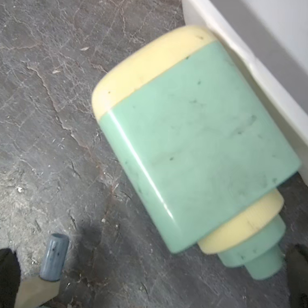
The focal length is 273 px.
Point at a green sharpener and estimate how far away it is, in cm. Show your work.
Pixel: (196, 139)
Edge pixels: (143, 203), (273, 119)
Size in pixels = √((273 - 143)² + (203 - 119)²) = 155 px
Real size ≈ 5.1 cm
Depth = focal length · real size / size in pixels = 273 · 5.1 / 155 = 9.0 cm
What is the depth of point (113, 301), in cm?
15.5
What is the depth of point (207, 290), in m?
0.151
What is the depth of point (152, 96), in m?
0.096
